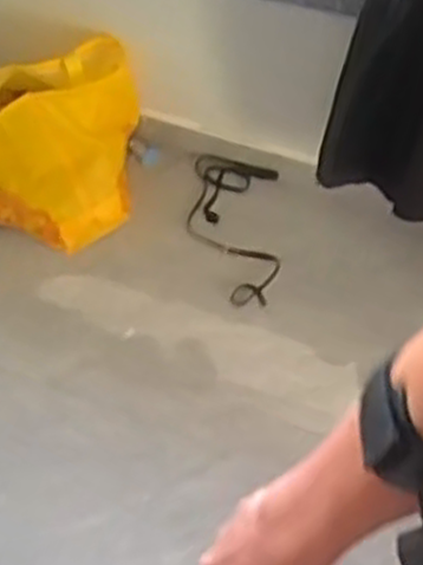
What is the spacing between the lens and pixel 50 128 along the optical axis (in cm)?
132.7

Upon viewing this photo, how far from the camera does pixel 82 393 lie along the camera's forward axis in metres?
1.347

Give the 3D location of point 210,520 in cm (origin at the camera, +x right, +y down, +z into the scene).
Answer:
(0.0, 33.7, 130.4)

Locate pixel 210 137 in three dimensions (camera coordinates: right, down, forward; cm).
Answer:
(-0.1, -23.6, 144.9)

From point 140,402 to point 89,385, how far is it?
0.262 feet

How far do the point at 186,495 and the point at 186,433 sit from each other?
8.8cm

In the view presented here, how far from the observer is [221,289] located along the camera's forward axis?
58.60 inches

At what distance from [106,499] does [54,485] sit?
0.252 feet

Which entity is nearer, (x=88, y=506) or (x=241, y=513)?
(x=241, y=513)

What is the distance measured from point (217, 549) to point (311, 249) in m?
0.906

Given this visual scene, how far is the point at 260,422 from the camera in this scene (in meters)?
1.330

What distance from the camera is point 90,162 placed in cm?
139.1

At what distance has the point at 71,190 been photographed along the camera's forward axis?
140.5 centimetres

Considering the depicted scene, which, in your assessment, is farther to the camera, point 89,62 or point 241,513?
point 89,62

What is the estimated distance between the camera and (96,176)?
55.61 inches

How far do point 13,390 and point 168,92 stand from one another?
51.1 cm

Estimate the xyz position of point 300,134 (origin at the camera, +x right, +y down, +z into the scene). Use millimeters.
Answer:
(137, -228, 1367)

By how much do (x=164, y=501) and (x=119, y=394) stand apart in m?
0.167

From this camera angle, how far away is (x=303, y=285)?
1.418 m

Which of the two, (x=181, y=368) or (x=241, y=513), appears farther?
(x=181, y=368)

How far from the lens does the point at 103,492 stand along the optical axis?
4.298ft
